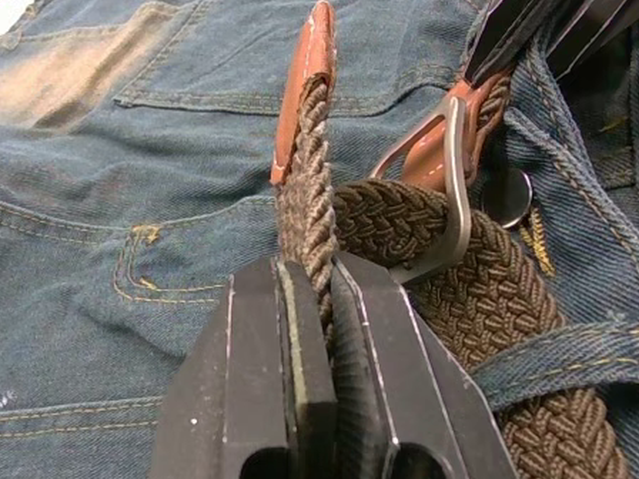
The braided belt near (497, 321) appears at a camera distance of 12.4 cm.
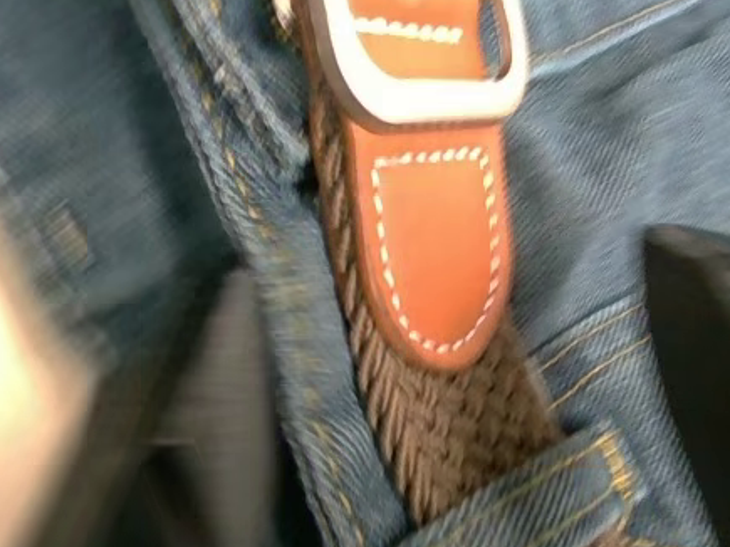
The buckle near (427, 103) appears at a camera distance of 9.8 cm.
